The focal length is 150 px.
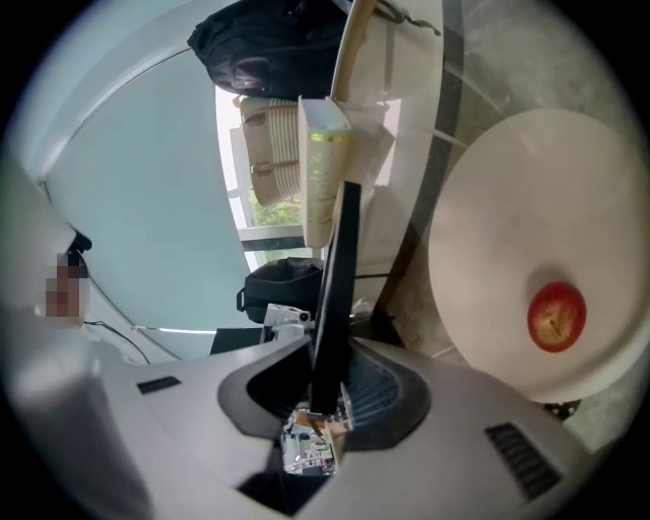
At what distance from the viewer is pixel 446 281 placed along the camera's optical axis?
11.25 inches

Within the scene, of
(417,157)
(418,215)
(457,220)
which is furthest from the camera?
(418,215)

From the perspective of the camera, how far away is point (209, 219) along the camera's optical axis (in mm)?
560

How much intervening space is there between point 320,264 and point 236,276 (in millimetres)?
504

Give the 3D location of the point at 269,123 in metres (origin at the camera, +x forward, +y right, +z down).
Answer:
(0.314, -0.151, -0.364)

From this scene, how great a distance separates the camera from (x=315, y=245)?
0.283 m

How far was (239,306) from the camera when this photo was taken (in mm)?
601

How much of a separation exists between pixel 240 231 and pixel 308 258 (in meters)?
0.359

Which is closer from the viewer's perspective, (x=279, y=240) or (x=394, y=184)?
(x=394, y=184)

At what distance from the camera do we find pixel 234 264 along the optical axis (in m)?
0.726

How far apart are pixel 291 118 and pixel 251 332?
945 mm

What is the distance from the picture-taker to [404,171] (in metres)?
0.374

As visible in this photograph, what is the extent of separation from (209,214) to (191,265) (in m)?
0.353

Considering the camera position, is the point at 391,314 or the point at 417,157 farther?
the point at 391,314

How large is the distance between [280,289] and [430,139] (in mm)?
659

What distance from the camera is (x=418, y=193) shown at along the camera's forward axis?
0.427 metres

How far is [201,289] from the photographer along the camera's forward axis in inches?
31.30

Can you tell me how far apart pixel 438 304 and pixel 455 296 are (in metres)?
0.051

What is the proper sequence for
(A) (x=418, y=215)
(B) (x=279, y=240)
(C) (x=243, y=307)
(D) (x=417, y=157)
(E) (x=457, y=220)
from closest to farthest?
1. (E) (x=457, y=220)
2. (D) (x=417, y=157)
3. (A) (x=418, y=215)
4. (C) (x=243, y=307)
5. (B) (x=279, y=240)

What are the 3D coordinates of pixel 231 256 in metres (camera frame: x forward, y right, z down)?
(0.693, -0.475, -0.016)

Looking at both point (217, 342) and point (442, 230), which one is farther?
point (217, 342)

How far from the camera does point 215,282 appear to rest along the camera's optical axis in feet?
2.551

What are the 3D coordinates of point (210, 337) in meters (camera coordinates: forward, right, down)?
(1.172, -1.109, 0.751)
